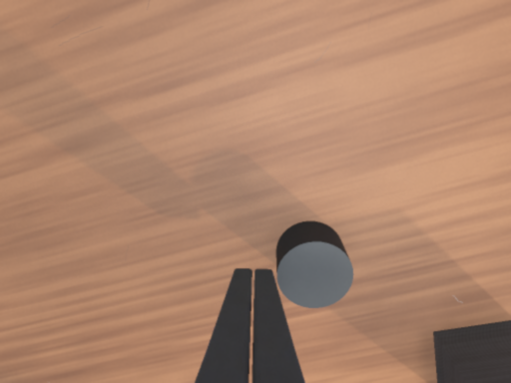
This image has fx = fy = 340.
1. Need to align with the cap: what's my horizontal and vertical correction (mm)? Number only. Count right and up as positive.
(20, 8)
2. Suppose you drive the end effector forward by 30 mm. Would you still come up short of the point at (147,336)? (Y/N)
N.
3. how far to the point at (123,131) from the fingertips
(Unit: mm) Number only.
69
